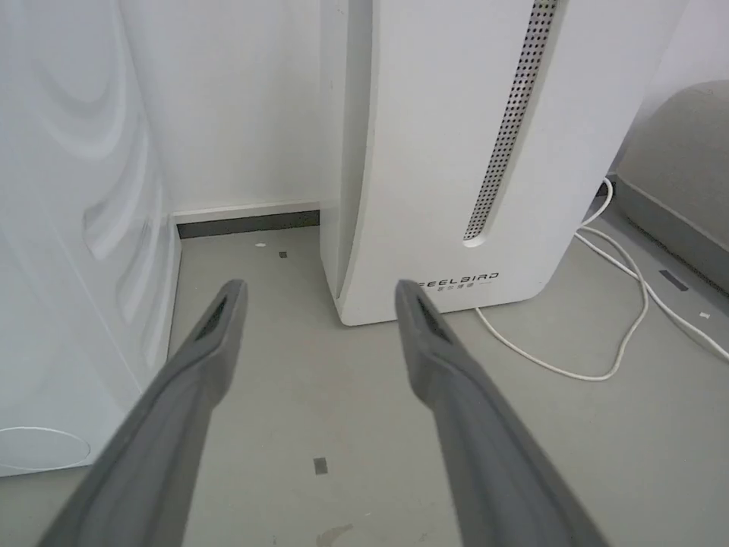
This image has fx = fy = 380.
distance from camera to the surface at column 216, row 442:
49.5 centimeters
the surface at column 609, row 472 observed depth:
52.5 centimeters
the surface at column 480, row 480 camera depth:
6.8 centimeters
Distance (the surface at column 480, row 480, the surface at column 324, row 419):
51.0 centimeters
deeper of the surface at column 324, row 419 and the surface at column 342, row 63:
the surface at column 324, row 419
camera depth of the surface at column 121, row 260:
42.6 centimeters
